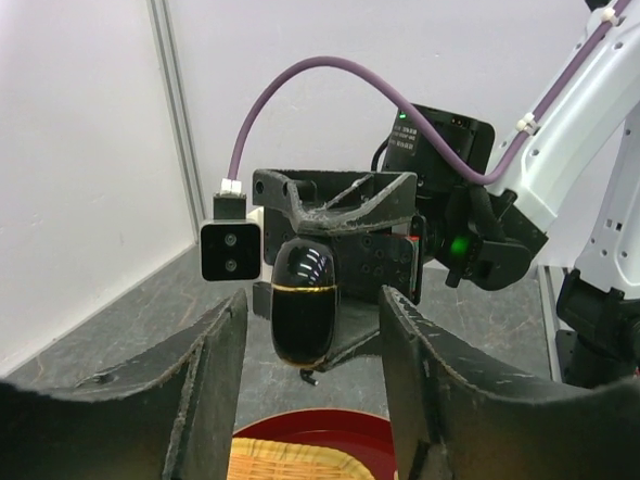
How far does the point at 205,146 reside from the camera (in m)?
0.923

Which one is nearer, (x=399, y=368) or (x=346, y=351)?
(x=399, y=368)

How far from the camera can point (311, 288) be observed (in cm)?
13.9

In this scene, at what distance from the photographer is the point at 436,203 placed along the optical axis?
31.3 cm

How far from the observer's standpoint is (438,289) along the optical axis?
2.383 feet

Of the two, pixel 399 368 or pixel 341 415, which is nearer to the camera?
pixel 399 368

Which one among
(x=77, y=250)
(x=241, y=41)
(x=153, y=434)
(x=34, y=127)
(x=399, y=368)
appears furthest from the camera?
(x=241, y=41)

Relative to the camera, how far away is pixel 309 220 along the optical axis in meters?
0.159

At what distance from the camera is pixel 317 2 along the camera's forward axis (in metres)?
0.726

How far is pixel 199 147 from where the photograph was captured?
36.67 inches

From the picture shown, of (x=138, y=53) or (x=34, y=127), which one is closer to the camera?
(x=34, y=127)

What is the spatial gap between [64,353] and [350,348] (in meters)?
0.619

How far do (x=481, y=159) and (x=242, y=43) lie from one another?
64.5 centimetres

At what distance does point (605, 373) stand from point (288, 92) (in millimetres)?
665

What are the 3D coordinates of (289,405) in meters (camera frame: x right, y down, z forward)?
(-0.038, 0.201, 0.511)

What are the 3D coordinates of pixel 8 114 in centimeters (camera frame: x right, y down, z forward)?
(-44.5, -17.9, 60.0)

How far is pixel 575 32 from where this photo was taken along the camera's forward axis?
0.616 m

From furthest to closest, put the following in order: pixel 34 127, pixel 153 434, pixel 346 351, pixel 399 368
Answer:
pixel 34 127, pixel 346 351, pixel 399 368, pixel 153 434

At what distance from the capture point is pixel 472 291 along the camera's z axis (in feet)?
2.337

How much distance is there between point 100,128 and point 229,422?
0.763 m

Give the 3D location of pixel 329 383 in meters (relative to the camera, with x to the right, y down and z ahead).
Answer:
(0.012, 0.184, 0.540)

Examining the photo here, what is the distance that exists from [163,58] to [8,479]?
37.25 inches

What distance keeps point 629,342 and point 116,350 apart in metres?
0.652
